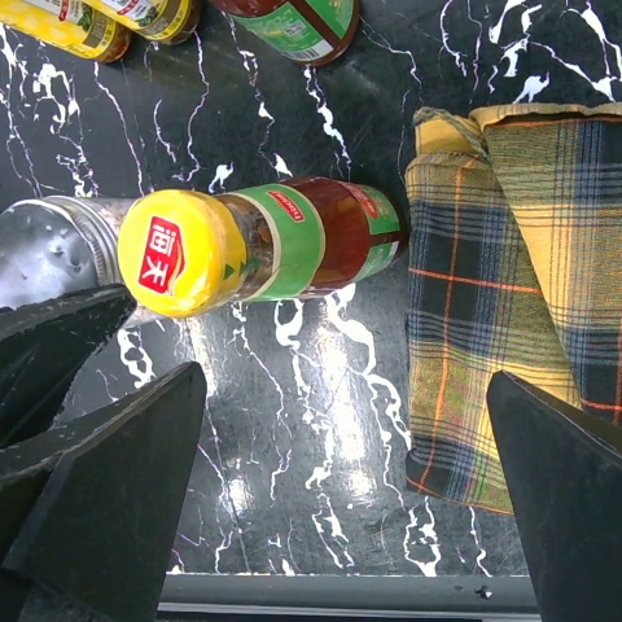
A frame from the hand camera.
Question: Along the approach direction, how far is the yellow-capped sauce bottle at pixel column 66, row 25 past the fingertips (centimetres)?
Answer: around 22.7 cm

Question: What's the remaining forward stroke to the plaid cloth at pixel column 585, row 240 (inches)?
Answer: around 3.5 in

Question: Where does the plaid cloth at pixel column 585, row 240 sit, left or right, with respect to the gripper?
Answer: right

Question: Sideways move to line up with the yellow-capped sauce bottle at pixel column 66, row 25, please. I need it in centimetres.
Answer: 15.5 cm to the left

